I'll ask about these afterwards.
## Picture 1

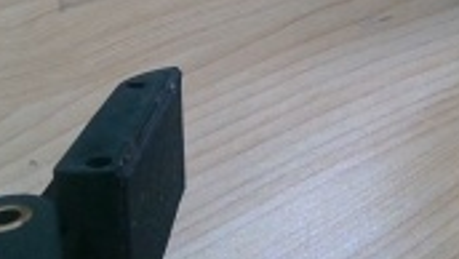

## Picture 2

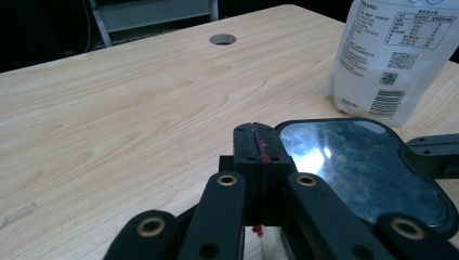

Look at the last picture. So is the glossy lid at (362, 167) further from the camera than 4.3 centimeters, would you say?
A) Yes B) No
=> A
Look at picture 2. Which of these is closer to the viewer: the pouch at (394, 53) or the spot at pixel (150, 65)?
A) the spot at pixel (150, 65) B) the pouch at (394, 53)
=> B
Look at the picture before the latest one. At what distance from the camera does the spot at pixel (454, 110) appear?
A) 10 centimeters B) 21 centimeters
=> B
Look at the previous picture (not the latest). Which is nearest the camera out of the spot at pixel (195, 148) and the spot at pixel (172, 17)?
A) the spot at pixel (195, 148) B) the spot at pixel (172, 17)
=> A
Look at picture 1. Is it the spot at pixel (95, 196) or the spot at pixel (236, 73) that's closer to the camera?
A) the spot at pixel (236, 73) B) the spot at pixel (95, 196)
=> B
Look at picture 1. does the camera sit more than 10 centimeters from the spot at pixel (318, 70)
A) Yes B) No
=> A
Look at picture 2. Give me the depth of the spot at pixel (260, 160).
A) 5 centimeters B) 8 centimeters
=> B
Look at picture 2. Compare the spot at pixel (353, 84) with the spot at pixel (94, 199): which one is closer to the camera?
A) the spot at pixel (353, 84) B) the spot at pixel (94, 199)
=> B
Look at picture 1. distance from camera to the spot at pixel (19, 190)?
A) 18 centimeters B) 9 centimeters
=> A
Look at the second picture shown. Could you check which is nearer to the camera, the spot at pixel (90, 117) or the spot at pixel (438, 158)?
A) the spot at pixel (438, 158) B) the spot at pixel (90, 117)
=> A
